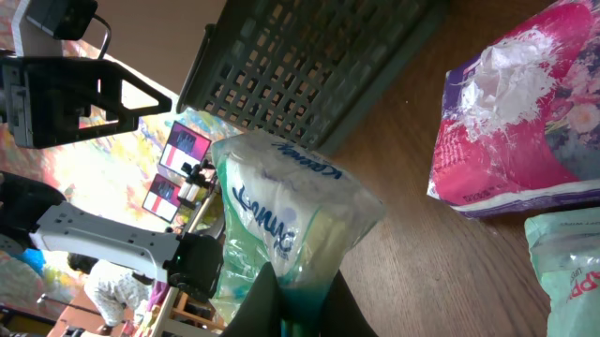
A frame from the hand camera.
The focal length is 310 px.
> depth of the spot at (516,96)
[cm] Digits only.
17.8
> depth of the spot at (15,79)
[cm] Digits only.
23.3
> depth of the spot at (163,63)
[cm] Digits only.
86.2
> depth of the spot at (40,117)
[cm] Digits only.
23.9
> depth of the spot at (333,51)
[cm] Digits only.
45.6
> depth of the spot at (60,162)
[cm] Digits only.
257.4
